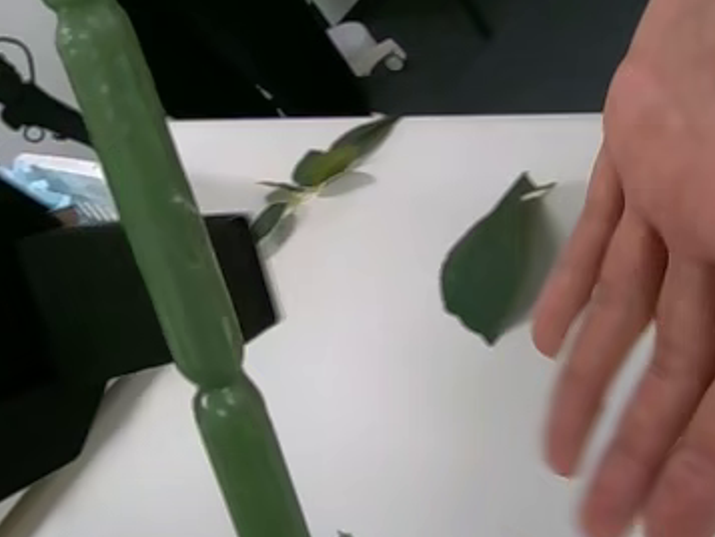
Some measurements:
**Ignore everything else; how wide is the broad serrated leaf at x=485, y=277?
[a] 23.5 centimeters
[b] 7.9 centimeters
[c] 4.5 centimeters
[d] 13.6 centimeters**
c

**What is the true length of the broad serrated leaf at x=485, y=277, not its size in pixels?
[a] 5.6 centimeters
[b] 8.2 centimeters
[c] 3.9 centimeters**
b

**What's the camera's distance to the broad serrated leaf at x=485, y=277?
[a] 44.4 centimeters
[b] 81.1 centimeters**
a

